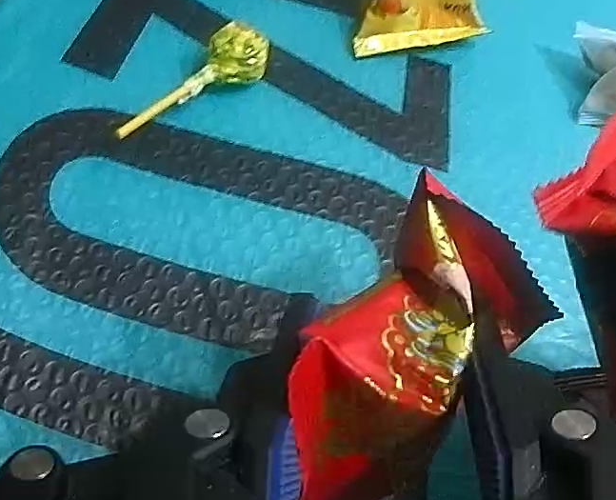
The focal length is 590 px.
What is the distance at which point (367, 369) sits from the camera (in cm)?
9.7

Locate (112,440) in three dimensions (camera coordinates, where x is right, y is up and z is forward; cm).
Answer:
(-6.0, -5.9, 16.5)

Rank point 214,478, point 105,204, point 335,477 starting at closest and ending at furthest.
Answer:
point 214,478, point 335,477, point 105,204

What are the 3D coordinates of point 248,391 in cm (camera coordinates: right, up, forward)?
(-1.0, -2.3, 9.2)

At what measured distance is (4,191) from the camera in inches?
7.52

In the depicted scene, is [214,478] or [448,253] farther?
[448,253]

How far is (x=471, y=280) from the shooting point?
0.386 feet

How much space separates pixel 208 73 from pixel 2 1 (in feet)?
0.37

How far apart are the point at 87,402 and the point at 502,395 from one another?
0.425 feet

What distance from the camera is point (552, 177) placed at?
0.25 meters

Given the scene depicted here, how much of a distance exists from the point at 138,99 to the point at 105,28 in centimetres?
4.6

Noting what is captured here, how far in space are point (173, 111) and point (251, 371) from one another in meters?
0.16

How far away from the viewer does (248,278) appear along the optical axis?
0.663ft

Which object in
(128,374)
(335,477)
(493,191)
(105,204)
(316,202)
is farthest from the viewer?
(493,191)

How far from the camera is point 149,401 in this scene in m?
0.17

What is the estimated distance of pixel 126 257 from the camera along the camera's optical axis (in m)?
0.20

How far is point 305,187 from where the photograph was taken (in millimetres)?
225

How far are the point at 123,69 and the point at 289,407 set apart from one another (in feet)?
0.62

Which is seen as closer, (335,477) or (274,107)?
(335,477)

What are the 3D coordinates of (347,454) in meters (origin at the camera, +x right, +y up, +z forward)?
(0.006, -0.036, 0.099)

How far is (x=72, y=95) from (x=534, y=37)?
0.25 metres

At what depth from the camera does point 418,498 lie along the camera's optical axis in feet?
0.58

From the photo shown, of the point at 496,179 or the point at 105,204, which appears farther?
the point at 496,179
